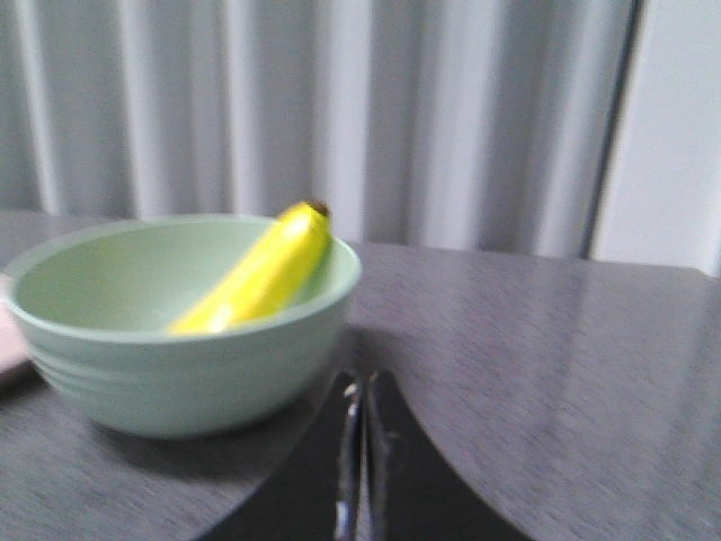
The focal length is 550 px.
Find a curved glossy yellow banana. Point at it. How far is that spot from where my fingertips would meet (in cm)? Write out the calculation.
Where the fingertips would meet: at (368, 408), depth ≈ 11.7 cm
Curved glossy yellow banana: at (261, 274), depth ≈ 36.0 cm
Ahead = object depth - fingertip depth = 36.0 - 11.7 = 24.3 cm
Right of the fingertips ≈ -6.8 cm
Down from the fingertips ≈ -2.1 cm
Total distance = sqrt(ahead^2 + right^2 + down^2) = sqrt(24.3^2 + (-6.8)^2 + (-2.1)^2) = 25.3 cm
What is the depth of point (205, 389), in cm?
26.0
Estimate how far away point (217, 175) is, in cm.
72.7
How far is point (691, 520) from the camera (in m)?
0.278
